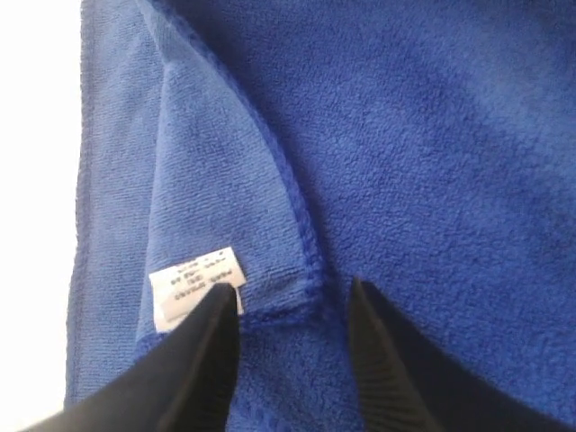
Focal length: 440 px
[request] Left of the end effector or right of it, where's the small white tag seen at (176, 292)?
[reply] left
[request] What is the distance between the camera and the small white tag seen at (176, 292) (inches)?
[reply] 5 inches
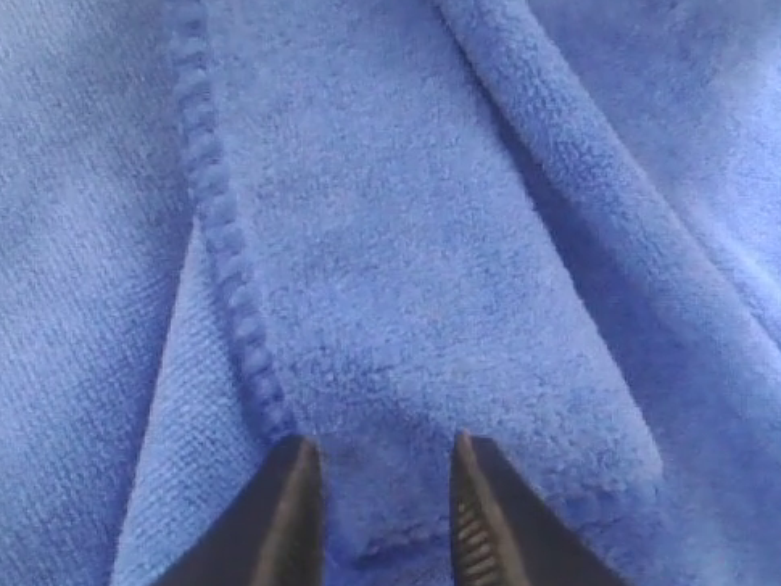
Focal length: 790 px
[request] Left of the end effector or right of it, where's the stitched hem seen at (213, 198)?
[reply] left
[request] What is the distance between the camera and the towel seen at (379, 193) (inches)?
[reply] 5 inches
